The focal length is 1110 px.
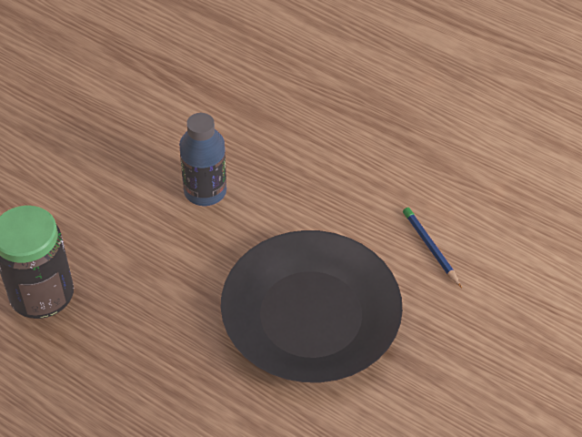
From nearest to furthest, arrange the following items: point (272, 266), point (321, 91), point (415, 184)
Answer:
point (272, 266) → point (415, 184) → point (321, 91)

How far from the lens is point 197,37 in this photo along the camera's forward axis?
1459 mm

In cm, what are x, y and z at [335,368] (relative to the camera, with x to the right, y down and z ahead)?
(4.5, 15.4, 114.0)

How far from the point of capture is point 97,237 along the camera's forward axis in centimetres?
125.6

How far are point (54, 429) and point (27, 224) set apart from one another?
8.11 inches

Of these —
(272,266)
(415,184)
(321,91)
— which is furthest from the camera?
(321,91)

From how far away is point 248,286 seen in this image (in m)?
1.203

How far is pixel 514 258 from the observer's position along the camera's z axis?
124.8cm

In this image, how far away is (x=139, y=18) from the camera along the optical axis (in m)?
1.479

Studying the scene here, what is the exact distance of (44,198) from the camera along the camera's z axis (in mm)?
1289

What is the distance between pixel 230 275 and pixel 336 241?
0.126m

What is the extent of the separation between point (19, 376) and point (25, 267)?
12.0 cm

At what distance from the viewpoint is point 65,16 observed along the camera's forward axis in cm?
147.8

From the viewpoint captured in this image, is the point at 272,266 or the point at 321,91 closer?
the point at 272,266

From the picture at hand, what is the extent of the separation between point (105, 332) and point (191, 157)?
0.211m

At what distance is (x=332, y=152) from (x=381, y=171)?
0.065 metres

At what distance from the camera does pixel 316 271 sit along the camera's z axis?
4.026ft

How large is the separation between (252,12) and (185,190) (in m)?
0.330

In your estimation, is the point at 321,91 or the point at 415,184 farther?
the point at 321,91

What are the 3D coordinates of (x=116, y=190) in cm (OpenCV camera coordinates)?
(-20.3, -3.2, 129.8)

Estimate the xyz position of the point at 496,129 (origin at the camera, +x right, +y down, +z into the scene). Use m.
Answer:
(0.256, -0.110, 1.369)

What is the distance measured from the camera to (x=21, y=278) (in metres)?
1.122
